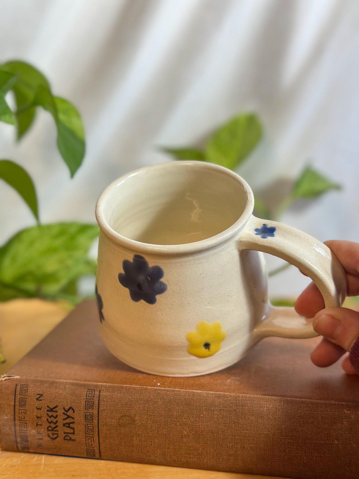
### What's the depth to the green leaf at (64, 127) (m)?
0.48

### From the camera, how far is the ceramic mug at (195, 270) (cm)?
39

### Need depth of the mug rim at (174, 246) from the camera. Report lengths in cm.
38

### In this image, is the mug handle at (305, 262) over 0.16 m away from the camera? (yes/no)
Yes.

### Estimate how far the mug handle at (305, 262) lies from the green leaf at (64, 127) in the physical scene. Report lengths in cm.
18

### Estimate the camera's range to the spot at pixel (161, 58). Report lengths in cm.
67

